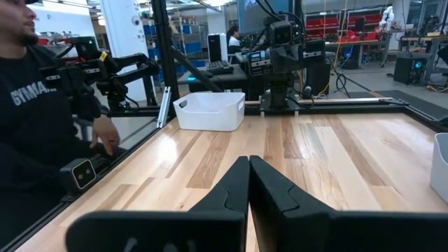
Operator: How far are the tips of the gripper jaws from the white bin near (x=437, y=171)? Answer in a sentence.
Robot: The white bin near (x=437, y=171) is located 38.9 centimetres from the end effector's fingertips.
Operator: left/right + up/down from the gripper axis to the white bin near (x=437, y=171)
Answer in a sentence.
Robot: The sideways and vertical offset from the gripper's axis to the white bin near (x=437, y=171) is 30.8 centimetres to the right and 12.7 centimetres down.
